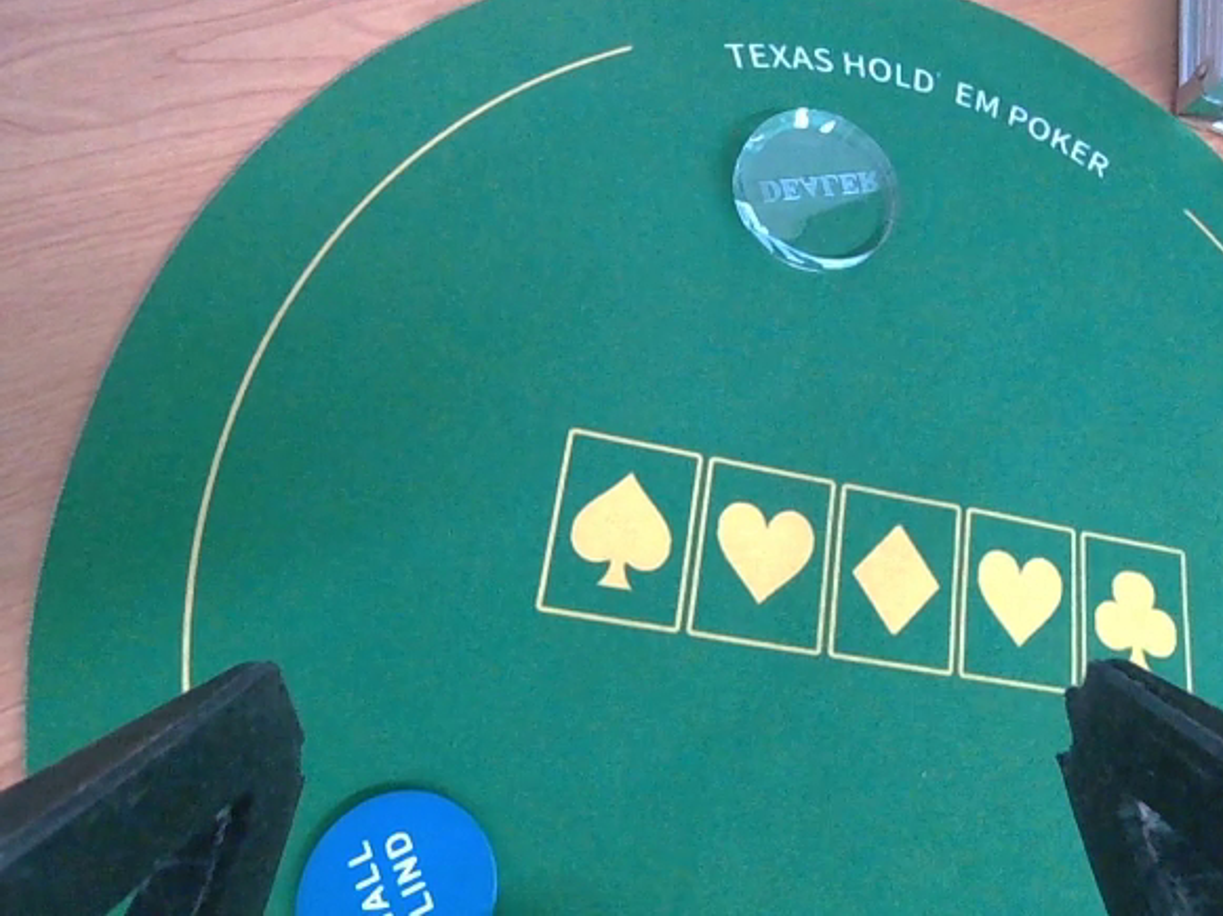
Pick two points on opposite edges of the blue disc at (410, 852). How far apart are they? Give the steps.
True size ≈ 4.5 cm
Endpoints: (312, 852), (491, 852)
Apparent size = 491 − 312 = 179 px
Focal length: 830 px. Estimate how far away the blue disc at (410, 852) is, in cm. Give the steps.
Distance from the camera = focal length × true size / apparent size = 830 × 4.5 / 179 = 20.9 cm
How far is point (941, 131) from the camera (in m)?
0.321
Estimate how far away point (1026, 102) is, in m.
0.335
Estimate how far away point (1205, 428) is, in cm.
31.1
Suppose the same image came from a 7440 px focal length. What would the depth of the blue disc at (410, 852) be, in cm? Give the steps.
Distance from the camera = focal length × true size / apparent size = 7440 × 4.5 / 179 = 187.0 cm
